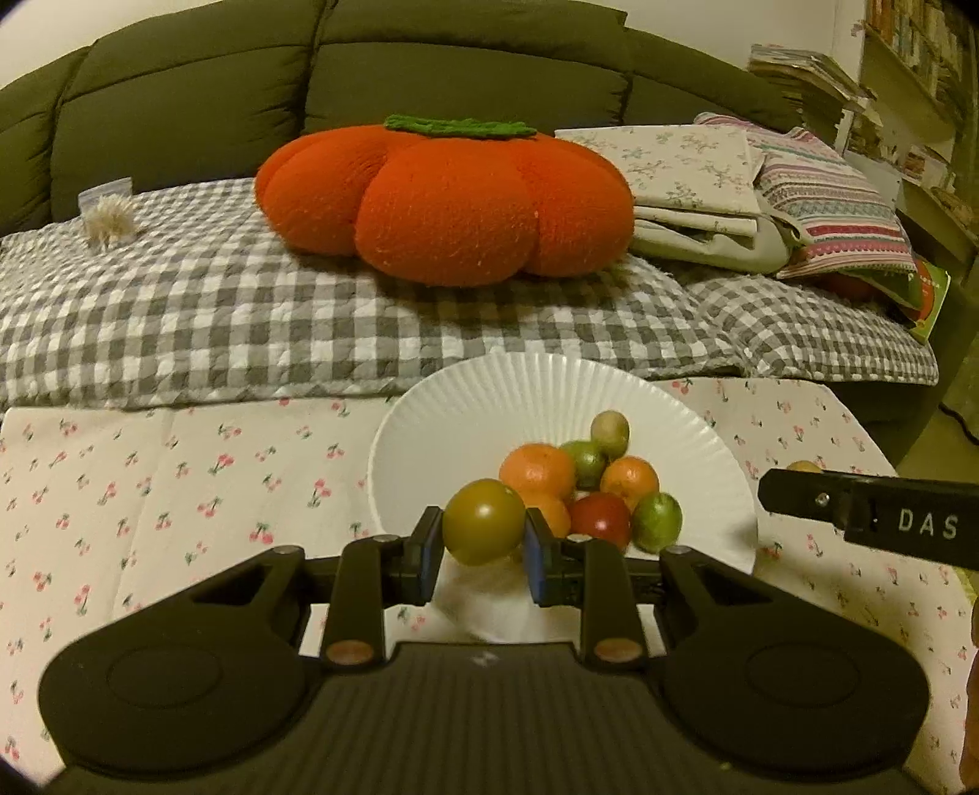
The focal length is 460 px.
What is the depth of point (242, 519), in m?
0.23
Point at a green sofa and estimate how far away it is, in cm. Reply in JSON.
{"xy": [184, 92], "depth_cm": 52.7}
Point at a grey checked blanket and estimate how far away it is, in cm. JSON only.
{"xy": [215, 318], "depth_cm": 28.7}
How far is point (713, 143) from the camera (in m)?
0.51
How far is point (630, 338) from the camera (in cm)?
36.3
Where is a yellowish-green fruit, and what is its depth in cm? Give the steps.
Location: (610, 433)
Endpoints: (596, 416), (626, 449)
Size in pixels = √((626 − 596)² + (449 − 416)²) = 45 px
Actual size ≈ 2.7 cm
Depth = focal length × actual size / size in pixels = 460 × 2.7 / 45 = 27.6 cm
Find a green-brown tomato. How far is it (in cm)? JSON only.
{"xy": [484, 521], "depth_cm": 14.0}
